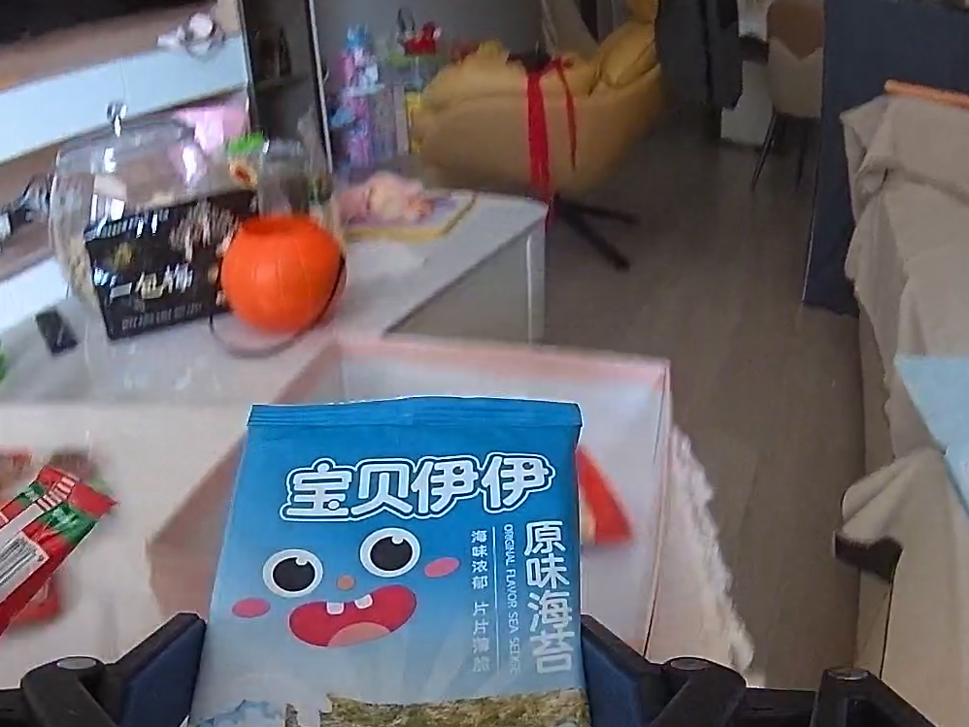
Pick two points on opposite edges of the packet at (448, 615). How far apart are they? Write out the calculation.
Actual size: about 6.7 cm
Edge pixels: (209, 620), (578, 613)
Size in the image = sqrt((578 - 209)^2 + (620 - 613)^2) = 369 px
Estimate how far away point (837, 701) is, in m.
0.07
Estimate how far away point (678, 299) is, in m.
1.80
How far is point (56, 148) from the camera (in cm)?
205.9
